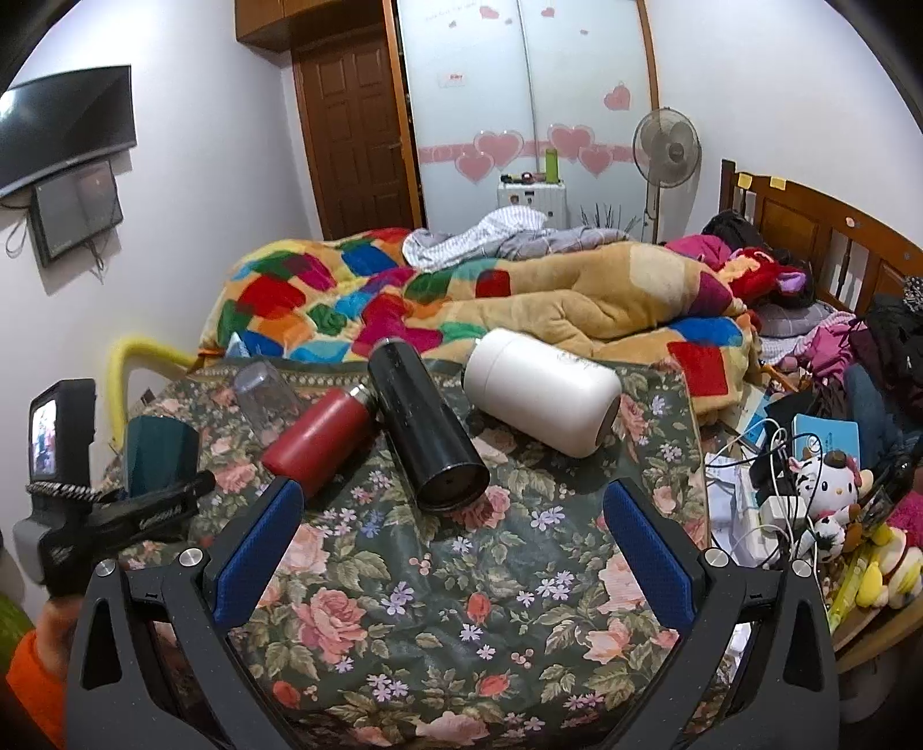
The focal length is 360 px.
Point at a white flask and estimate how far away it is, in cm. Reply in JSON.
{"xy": [546, 392], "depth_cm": 28.2}
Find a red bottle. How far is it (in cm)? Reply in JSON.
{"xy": [315, 446], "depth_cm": 29.6}
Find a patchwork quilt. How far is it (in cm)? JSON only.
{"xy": [299, 300], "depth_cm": 78.0}
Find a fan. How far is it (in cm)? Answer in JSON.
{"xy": [668, 149], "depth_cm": 117.0}
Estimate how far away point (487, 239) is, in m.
0.930
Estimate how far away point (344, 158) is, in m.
2.279
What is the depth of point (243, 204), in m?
1.714
